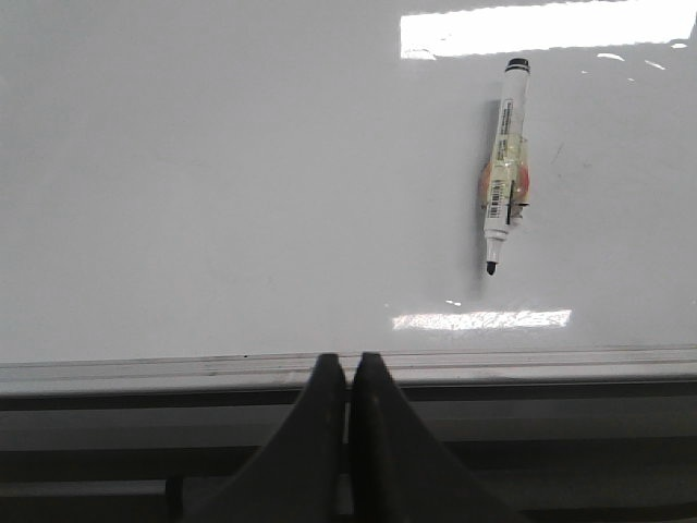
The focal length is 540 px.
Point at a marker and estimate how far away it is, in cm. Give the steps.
Location: (506, 169)
Edges: (504, 240), (506, 67)
Size in the image = √((506 - 504)² + (240 - 67)²) = 173 px
Real size ≈ 11.2 cm
Distance = focal length · real size / size in the image = 540 · 11.2 / 173 = 35.0 cm
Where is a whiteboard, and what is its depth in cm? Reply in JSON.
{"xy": [237, 179], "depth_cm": 35.2}
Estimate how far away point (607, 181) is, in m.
0.348
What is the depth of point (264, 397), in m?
0.328
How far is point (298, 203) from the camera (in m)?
0.347
